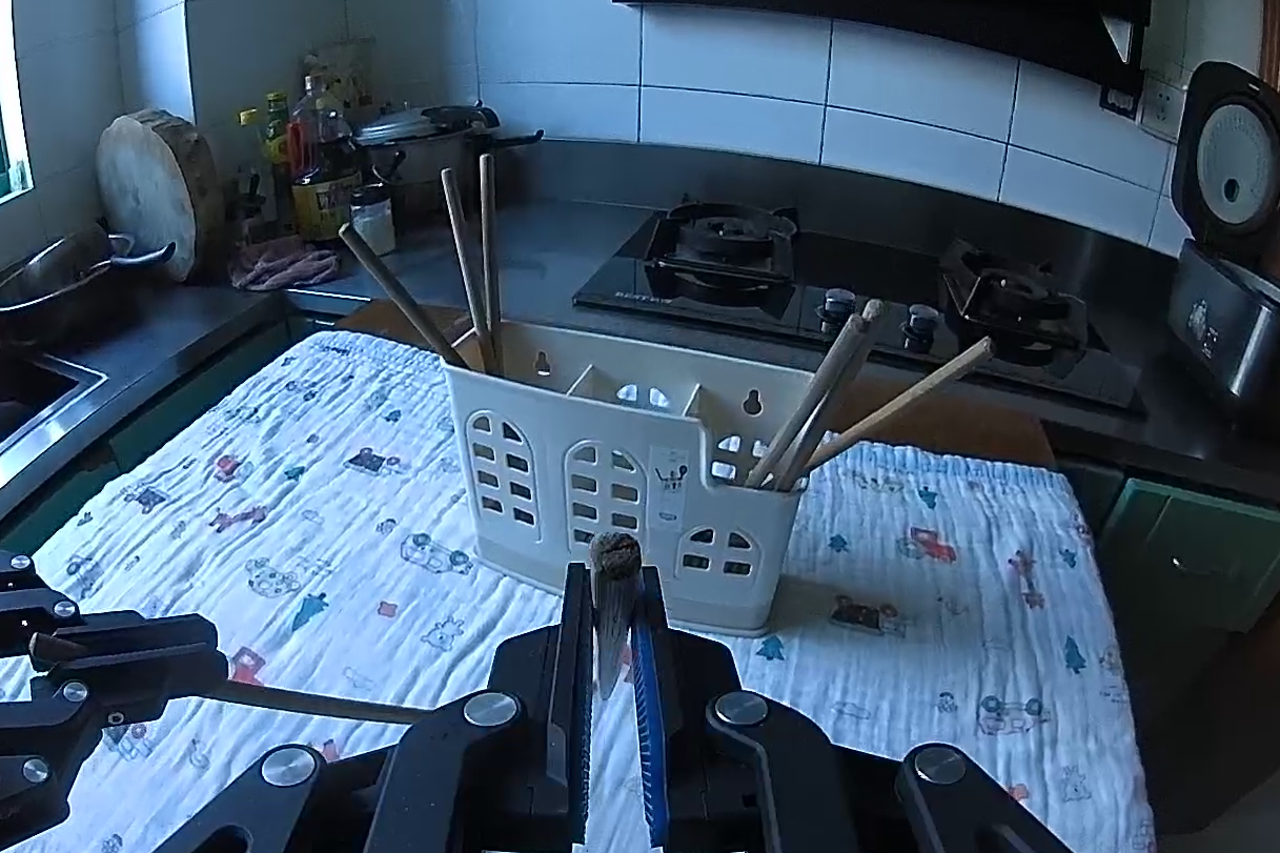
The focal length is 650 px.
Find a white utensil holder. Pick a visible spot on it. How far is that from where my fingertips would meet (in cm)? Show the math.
Where the fingertips would meet: at (607, 603), depth ≈ 12.9 cm
White utensil holder: at (595, 431), depth ≈ 31.0 cm
Ahead = object depth - fingertip depth = 31.0 - 12.9 = 18.1 cm
Right of the fingertips ≈ -0.4 cm
Down from the fingertips ≈ -3.3 cm
Straight-line distance = sqrt(ahead^2 + right^2 + down^2) = sqrt(18.1^2 + (-0.4)^2 + (-3.3)^2) = 18.4 cm
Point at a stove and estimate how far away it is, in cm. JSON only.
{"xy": [736, 269], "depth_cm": 84.5}
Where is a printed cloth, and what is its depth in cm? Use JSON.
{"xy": [940, 602], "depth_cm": 37.2}
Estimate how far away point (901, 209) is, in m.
0.989
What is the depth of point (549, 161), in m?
1.159
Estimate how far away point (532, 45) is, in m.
1.067
